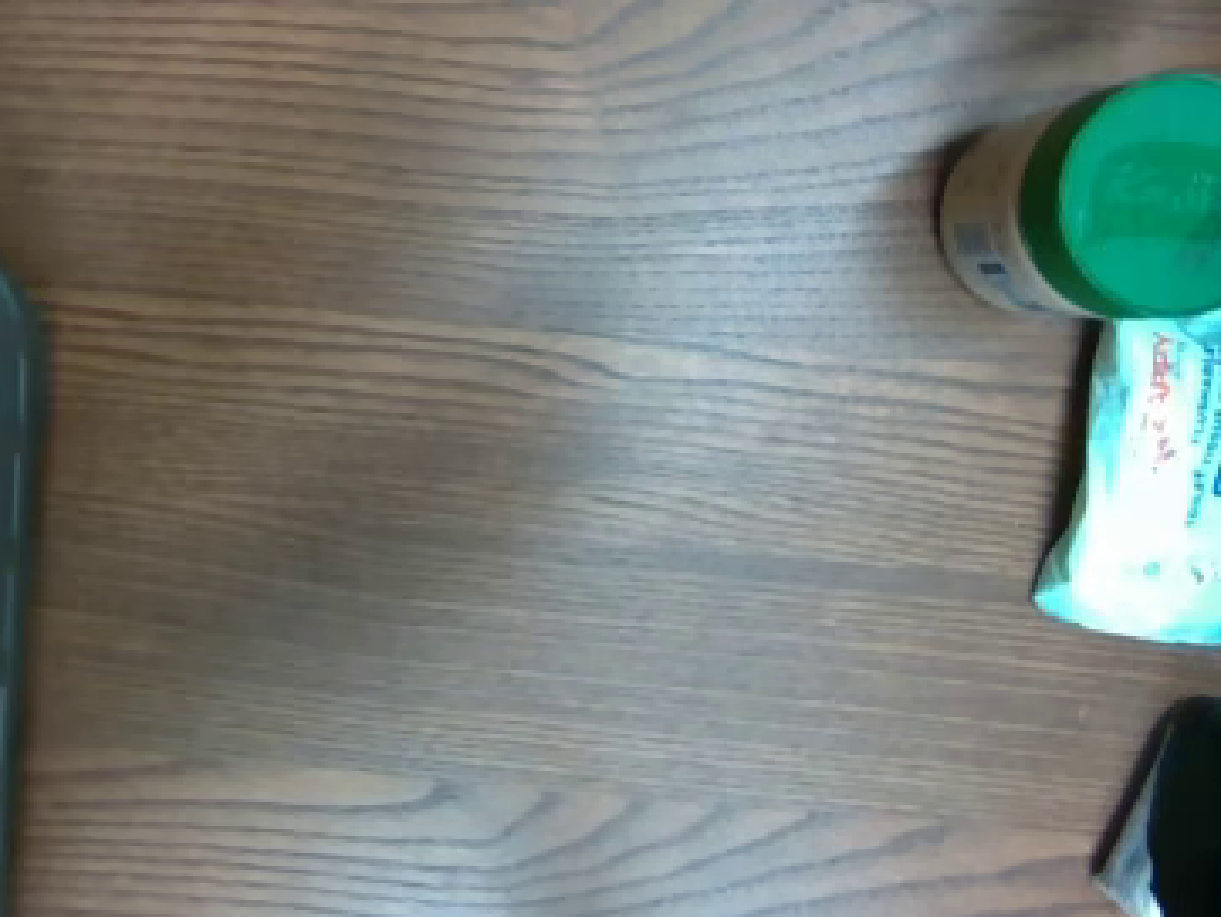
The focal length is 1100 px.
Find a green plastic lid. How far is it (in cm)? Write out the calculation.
Location: (1161, 181)
Edge pixels: (1158, 79), (1158, 316)
Apparent size = 316 - 79 = 237 px
Physical size ~ 6.3 cm
Distance = focal length * physical size / apparent size = 1100 * 6.3 / 237 = 29.2 cm
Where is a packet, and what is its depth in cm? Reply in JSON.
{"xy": [1212, 387], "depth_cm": 35.3}
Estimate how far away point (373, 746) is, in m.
0.390
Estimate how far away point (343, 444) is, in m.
0.382
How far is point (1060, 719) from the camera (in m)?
0.389
